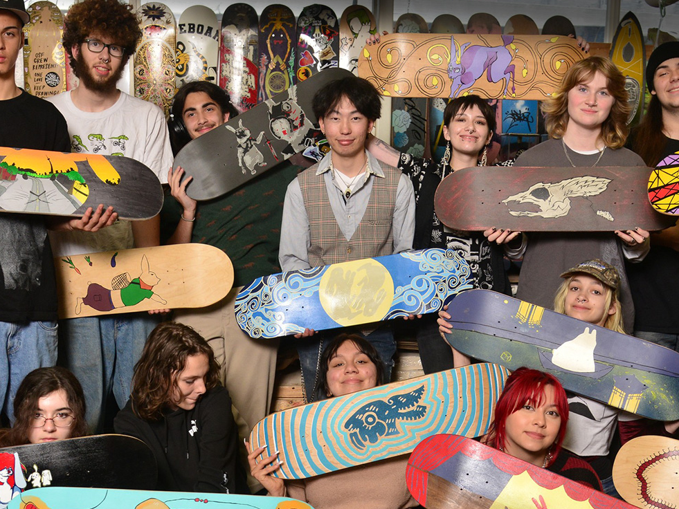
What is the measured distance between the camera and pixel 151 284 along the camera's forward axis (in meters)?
2.45

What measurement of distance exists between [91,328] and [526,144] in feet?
8.30

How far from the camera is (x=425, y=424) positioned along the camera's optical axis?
2.02 meters

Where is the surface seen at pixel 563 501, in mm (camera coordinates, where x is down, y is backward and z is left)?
(617, -1751, -557)

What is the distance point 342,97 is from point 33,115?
39.5 inches

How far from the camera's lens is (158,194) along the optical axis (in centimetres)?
231

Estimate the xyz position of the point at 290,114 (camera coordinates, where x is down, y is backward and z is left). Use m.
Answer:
(-0.55, -2.77, 0.19)

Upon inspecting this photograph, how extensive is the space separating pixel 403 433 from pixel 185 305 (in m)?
0.92

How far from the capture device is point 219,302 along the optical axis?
8.42 feet

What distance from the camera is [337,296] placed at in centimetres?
237

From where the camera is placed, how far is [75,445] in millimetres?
1857

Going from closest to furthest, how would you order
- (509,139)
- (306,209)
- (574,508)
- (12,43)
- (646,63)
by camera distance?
1. (574,508)
2. (12,43)
3. (306,209)
4. (646,63)
5. (509,139)

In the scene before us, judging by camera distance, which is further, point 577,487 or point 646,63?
point 646,63

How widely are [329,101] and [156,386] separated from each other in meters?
1.13

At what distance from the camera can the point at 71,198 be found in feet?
7.08

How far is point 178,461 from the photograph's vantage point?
2074 mm

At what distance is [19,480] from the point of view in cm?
183

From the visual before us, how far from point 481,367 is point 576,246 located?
57 cm

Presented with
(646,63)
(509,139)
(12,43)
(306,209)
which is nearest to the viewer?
(12,43)

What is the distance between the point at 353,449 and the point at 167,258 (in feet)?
3.16

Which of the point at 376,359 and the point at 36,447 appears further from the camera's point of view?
the point at 376,359

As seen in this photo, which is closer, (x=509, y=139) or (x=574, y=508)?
(x=574, y=508)

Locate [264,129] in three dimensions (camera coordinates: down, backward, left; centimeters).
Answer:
(-49, -273, 29)
